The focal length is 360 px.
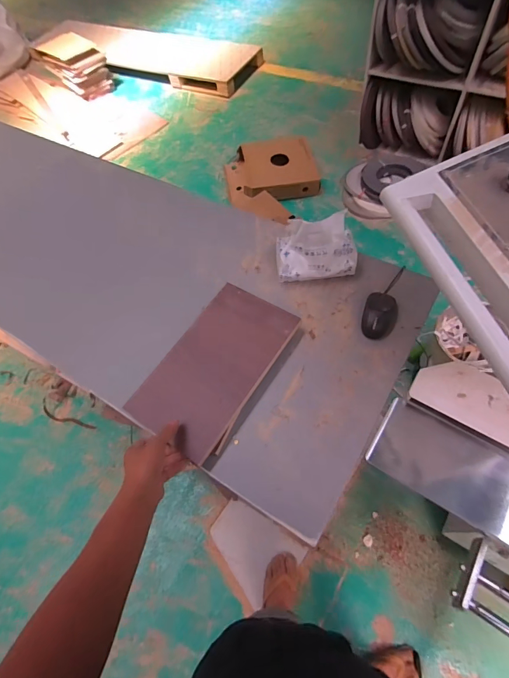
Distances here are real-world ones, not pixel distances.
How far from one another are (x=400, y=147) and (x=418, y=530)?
6.413 feet

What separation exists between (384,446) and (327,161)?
6.762 ft

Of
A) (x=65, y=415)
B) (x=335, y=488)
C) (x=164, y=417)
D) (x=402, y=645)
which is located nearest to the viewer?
(x=335, y=488)

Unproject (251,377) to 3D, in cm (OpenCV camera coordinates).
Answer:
(-0.6, 7.5, 69.5)

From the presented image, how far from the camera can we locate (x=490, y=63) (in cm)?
158.3

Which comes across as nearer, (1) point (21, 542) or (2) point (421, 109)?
(1) point (21, 542)

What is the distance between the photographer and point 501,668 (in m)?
1.095

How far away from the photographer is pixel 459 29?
1543mm

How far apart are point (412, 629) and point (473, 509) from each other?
29.24 inches

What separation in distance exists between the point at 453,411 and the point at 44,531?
1614mm

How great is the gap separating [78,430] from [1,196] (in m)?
1.016

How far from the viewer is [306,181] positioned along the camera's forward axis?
211.6 cm

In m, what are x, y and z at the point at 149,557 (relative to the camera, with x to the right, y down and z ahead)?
(-0.409, 0.850, 1.407)

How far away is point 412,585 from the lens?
1241mm

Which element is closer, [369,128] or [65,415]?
[65,415]

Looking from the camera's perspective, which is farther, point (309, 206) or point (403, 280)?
point (309, 206)

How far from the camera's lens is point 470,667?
1.115 m

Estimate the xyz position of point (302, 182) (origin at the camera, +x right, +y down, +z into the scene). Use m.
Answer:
(0.281, -0.920, 2.121)

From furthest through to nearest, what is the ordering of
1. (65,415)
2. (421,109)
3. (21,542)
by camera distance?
(421,109) > (65,415) > (21,542)

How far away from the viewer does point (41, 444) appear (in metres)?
1.635

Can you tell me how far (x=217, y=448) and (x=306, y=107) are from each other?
2.520 m

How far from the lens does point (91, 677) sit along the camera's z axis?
368 mm

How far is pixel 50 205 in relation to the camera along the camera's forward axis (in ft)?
3.448
